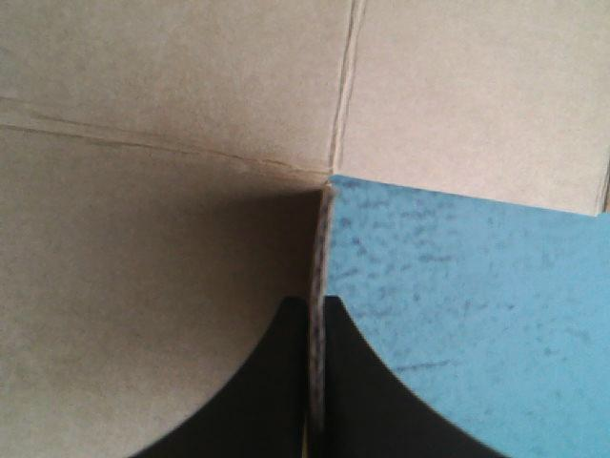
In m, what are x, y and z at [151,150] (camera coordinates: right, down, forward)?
(-0.051, -0.019, 0.158)

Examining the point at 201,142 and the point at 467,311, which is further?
the point at 467,311

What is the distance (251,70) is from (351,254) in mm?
78

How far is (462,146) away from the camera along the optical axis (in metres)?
0.188

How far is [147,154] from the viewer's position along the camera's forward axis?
158mm

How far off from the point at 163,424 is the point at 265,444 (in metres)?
0.131

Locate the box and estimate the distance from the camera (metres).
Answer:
(163, 191), 0.160 metres

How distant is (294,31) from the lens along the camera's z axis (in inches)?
6.40

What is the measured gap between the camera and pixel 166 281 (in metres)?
0.165

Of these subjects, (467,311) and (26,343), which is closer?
(26,343)

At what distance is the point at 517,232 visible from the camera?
205 mm

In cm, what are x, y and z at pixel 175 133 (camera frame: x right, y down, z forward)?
(-4.3, -2.5, 15.9)

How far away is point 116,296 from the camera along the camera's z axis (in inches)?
6.35

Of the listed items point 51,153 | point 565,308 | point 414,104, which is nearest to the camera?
point 51,153

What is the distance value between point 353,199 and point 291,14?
70 mm

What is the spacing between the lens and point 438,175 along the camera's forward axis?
0.613 feet

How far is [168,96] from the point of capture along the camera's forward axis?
6.18 inches

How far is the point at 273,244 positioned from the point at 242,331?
3.4 centimetres
